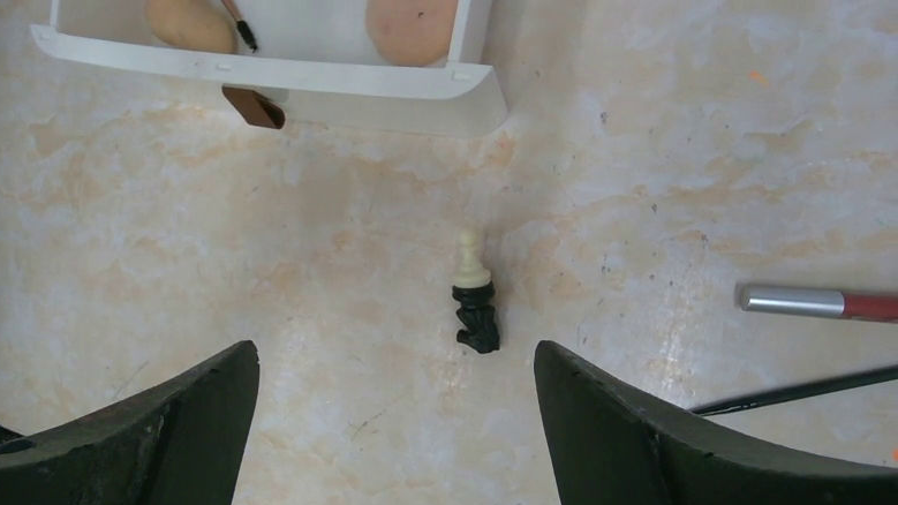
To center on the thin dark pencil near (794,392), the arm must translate right.
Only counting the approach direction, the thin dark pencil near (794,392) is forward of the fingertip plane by 37 mm.
